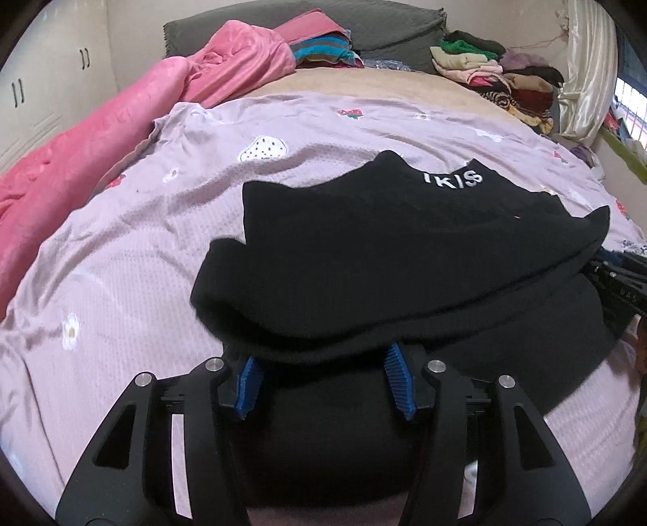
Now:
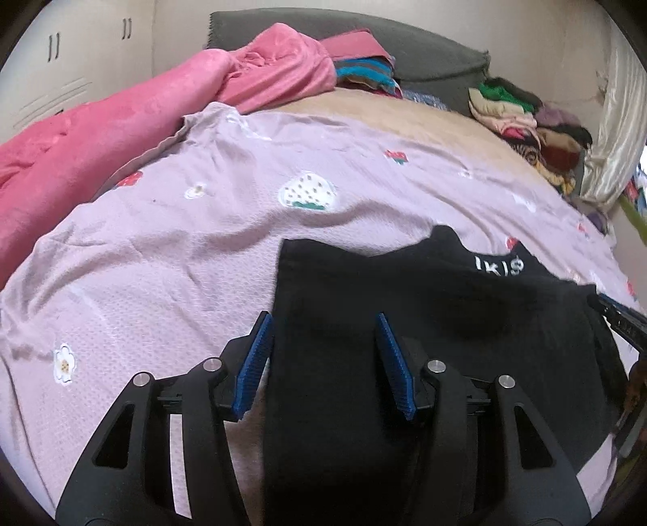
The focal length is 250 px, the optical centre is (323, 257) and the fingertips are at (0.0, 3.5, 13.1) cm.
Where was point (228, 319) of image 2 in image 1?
[199, 251]
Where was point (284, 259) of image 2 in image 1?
[245, 199]
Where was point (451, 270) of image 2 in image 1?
[396, 186]
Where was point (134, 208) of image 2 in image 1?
[121, 200]
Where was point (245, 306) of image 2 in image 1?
[212, 239]
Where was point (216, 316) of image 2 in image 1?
[190, 251]
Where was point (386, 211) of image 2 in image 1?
[332, 150]
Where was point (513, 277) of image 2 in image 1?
[470, 188]
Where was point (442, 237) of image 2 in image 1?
[384, 159]
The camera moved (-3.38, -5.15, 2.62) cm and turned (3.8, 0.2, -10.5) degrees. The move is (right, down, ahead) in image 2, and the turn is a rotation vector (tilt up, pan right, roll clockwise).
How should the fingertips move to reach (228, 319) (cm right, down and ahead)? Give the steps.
In image 1: (199, 251)
Lens distortion: too large to triangulate
Estimated depth ≈ 15.2 cm
Right of the camera ≈ -6.2 cm
Down from the camera ≈ 4.0 cm
Offset = (right, down, depth) - fingertips = (-6.2, 4.0, 15.2) - (0.0, 3.5, 13.1) = (-6.2, 0.5, 2.1) cm
If I closed now, would that point be between the fingertips? no
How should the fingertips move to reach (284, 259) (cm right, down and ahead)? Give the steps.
In image 1: (245, 199)
Lens distortion: too large to triangulate
Estimated depth ≈ 16.7 cm
Right of the camera = (x - centre x) · depth / focal length = (284 - 323) · 16.7 / 250 = -2.6 cm
Down from the camera = (y - centre y) · depth / focal length = (259 - 257) · 16.7 / 250 = 0.1 cm
Offset = (right, down, depth) - fingertips = (-2.6, 0.1, 16.7) - (0.0, 3.5, 13.1) = (-2.6, -3.4, 3.6) cm
If I closed now, would that point be between the fingertips? no
